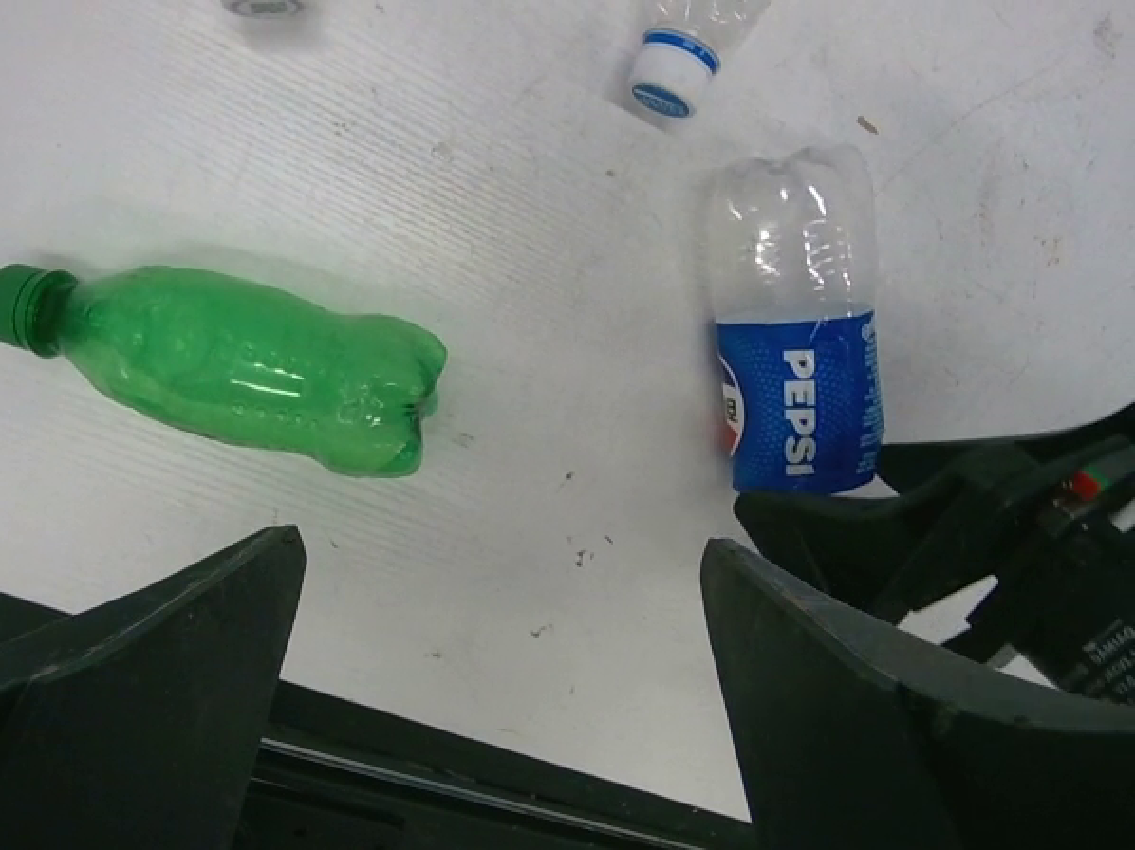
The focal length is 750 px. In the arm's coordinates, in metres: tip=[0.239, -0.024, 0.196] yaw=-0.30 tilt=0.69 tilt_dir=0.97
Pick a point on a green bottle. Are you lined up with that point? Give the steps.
Green bottle: at (226, 359)
Going straight down, the gripper lands at: (432, 430)
Offset right in the image ≈ -0.067 m
Offset up in the image ≈ 0.027 m
Image right, in the arm's axes = (cos(yaw), sin(yaw)) = (cos(-0.30), sin(-0.30)) = (0.955, -0.296)
Image up, in the arm's axes = (-sin(yaw), cos(yaw)) = (0.296, 0.955)
Move = offset right × image right + offset up × image up = -0.067 × (0.955, -0.296) + 0.027 × (0.296, 0.955) = (-0.056, 0.046) m
Goal = tip + move = (0.239, -0.024) + (-0.056, 0.046) = (0.183, 0.022) m
Length of the move = √((-0.056)² + 0.046²) = 0.072 m
Lined up (within 0.02 m)? 0.072 ≥ 0.02, so no
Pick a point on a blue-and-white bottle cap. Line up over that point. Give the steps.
Blue-and-white bottle cap: at (672, 67)
Going straight down, the gripper lands at: (432, 430)
Offset right in the image ≈ 0.093 m
Offset up in the image ≈ 0.131 m
Image right, in the arm's axes = (cos(yaw), sin(yaw)) = (cos(-0.30), sin(-0.30)) = (0.955, -0.296)
Image up, in the arm's axes = (-sin(yaw), cos(yaw)) = (0.296, 0.955)
Move = offset right × image right + offset up × image up = 0.093 × (0.955, -0.296) + 0.131 × (0.296, 0.955) = (0.128, 0.098) m
Goal = tip + move = (0.239, -0.024) + (0.128, 0.098) = (0.367, 0.074) m
Length of the move = √(0.128² + 0.098²) = 0.161 m
Lined up to begin with (within 0.02 m)? 0.161 ≥ 0.02, so no
